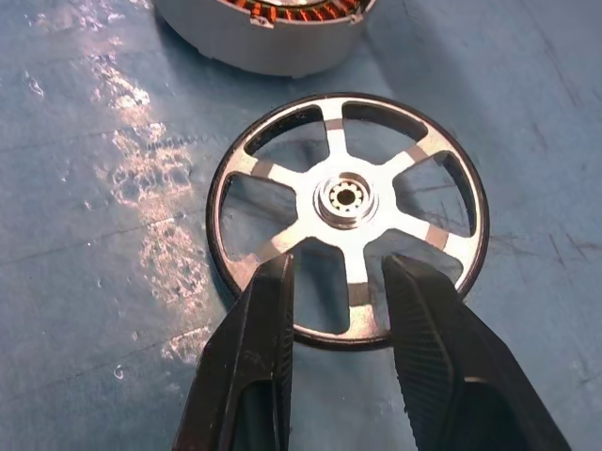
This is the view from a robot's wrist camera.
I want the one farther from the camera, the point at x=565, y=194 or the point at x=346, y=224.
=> point at x=565, y=194
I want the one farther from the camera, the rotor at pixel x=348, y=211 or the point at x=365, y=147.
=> point at x=365, y=147
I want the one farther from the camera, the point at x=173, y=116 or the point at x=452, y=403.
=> point at x=173, y=116
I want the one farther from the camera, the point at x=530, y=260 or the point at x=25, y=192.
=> point at x=530, y=260
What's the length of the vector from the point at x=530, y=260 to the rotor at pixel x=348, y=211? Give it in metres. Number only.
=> 0.099
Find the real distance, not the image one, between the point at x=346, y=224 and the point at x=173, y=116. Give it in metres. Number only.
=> 0.080
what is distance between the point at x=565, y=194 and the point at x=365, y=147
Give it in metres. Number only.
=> 0.103
